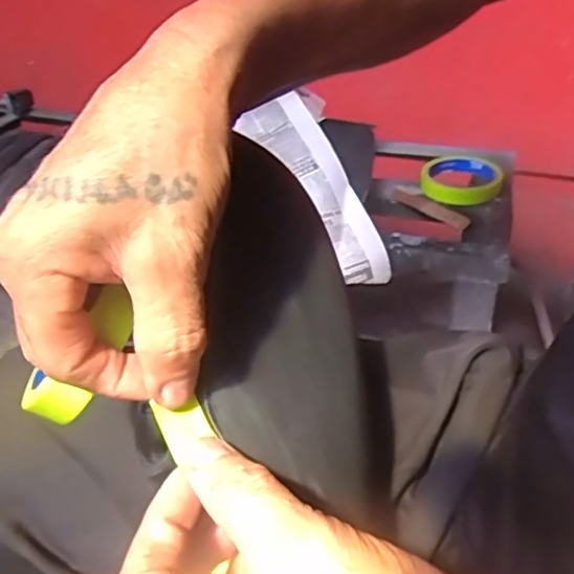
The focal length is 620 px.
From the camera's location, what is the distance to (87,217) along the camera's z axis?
19.9 centimetres

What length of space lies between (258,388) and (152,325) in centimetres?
6.5

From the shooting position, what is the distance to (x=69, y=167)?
0.659 ft

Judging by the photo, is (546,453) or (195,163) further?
(546,453)

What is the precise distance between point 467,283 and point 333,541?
1.562ft

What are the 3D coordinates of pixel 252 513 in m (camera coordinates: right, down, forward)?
(-0.011, 0.074, 0.201)

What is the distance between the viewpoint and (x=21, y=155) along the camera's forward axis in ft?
2.580

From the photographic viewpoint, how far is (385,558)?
186 mm

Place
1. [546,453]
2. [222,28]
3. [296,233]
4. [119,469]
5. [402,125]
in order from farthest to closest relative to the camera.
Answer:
1. [402,125]
2. [119,469]
3. [296,233]
4. [546,453]
5. [222,28]

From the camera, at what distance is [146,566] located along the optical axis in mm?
204

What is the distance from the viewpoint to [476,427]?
38.7 centimetres

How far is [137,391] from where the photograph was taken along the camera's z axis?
0.233 m

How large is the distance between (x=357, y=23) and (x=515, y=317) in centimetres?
83.7

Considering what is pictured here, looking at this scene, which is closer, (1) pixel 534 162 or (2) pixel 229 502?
(2) pixel 229 502

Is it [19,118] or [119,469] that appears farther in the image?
[19,118]

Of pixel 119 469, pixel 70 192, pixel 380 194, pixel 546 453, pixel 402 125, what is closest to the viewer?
pixel 70 192

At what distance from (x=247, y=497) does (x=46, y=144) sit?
0.729 m

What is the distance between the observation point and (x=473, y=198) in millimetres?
698

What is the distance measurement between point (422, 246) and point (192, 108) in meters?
0.452

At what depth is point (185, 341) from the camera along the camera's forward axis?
21.7 cm

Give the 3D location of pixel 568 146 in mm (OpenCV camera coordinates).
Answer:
(443, -222, 969)

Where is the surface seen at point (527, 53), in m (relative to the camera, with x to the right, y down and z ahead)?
(0.351, -0.340, 0.898)

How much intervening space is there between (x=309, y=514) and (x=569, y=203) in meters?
0.939
